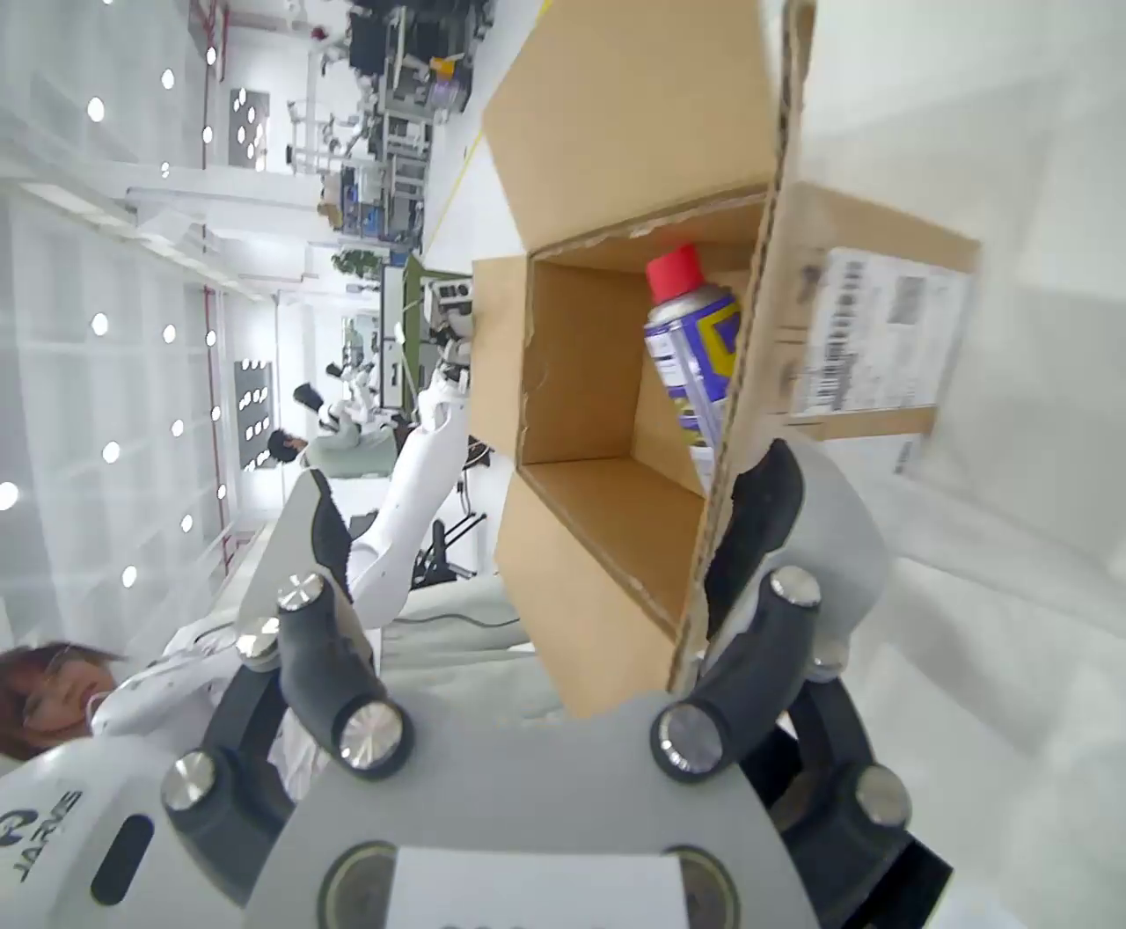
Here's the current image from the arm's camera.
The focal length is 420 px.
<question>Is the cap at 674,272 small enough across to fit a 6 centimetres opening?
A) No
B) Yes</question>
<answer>B)</answer>
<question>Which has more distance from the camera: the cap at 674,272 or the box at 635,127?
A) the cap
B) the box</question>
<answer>A)</answer>
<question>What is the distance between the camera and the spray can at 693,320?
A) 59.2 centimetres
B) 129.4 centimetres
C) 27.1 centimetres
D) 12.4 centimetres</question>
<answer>C)</answer>
